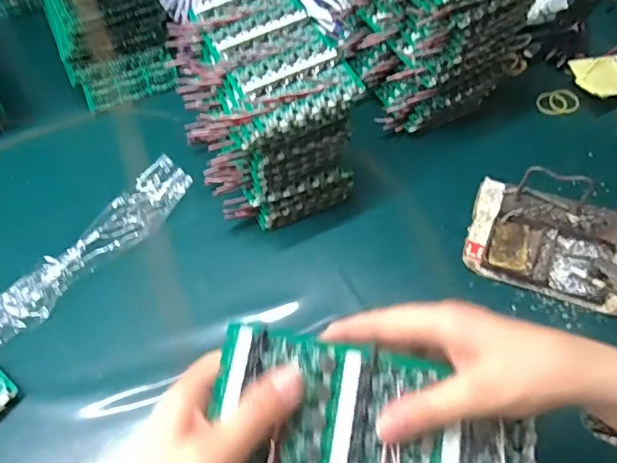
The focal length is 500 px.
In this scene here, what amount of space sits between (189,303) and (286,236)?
0.412 feet

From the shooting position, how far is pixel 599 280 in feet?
1.560

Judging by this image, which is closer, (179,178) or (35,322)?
(35,322)

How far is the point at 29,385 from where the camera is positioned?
0.451 metres

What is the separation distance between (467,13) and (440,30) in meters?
0.028

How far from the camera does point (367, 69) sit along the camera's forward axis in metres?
0.649

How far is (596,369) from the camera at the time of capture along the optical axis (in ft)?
0.894

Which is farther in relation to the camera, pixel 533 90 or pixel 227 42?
pixel 533 90

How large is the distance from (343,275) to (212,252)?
141mm

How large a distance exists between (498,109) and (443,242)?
0.217 metres

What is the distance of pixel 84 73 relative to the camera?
624 millimetres

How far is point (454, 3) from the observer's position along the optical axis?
48.8cm

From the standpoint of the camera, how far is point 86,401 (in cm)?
45.1

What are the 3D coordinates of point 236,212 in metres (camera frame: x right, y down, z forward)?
(-0.079, -0.020, 0.535)

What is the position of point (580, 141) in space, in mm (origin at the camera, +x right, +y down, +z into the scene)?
(310, -102, 602)

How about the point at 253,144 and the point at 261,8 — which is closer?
the point at 253,144

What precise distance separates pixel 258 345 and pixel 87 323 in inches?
11.11

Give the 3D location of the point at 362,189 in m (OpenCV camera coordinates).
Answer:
(0.061, -0.048, 0.583)

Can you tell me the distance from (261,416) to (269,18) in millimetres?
399

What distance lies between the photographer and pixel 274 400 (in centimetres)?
25.9

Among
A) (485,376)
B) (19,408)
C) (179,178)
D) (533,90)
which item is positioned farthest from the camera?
(533,90)

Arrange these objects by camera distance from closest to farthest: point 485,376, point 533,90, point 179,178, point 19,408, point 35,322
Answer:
point 485,376 → point 19,408 → point 35,322 → point 179,178 → point 533,90

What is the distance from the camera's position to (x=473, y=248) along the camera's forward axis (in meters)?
0.524
